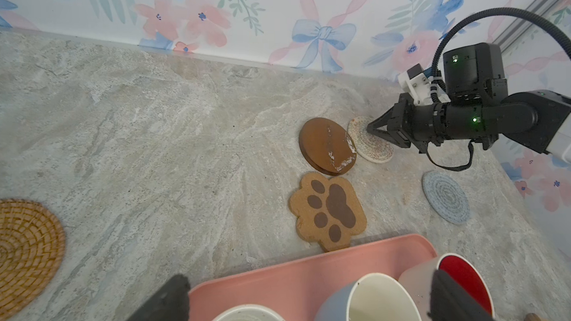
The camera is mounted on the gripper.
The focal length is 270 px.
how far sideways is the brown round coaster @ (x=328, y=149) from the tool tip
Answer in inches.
With respect to the gripper tips, the lateral displacement of the brown round coaster @ (x=328, y=149) is 1.5 inches to the right.
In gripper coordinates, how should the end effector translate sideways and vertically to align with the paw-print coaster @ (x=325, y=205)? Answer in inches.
The alignment correction needed for the paw-print coaster @ (x=325, y=205) in the gripper's frame is 1.1 inches to the right and 7.0 inches down.
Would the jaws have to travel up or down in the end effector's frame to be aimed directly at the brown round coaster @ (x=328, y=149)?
To aim directly at the brown round coaster @ (x=328, y=149), the end effector must shift, in its own frame, down.
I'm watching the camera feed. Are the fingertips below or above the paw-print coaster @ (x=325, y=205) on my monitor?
In the 2D image, the fingertips are below the paw-print coaster @ (x=325, y=205).
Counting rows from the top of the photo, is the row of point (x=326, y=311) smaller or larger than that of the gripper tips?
The row number is larger for point (x=326, y=311).
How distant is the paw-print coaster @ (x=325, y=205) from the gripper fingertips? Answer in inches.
The gap between the jaw tips and the paw-print coaster @ (x=325, y=205) is about 12.0 inches.
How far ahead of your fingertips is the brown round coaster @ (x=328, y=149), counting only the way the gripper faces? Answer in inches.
Moving straight along its axis, the tool tip reaches the level of the brown round coaster @ (x=328, y=149) after 13.0 inches.
